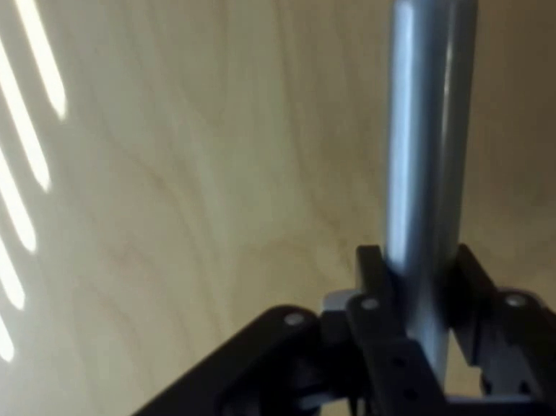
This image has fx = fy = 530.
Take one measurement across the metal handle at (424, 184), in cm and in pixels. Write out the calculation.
True size ≈ 2.0 cm
Opposite edges: (388, 183), (462, 187)
Apparent size = sqrt((462 - 388)^2 + (187 - 183)^2) = 74 px
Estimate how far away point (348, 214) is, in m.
0.19
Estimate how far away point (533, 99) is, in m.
0.16
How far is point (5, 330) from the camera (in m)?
0.25
